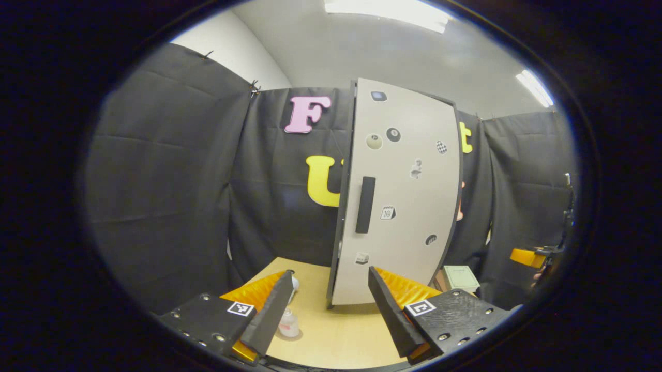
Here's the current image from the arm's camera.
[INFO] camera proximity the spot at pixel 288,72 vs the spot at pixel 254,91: the spot at pixel 254,91
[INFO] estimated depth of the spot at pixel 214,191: 83 cm
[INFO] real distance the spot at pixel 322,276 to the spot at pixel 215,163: 100 cm
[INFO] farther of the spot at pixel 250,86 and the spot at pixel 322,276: the spot at pixel 250,86
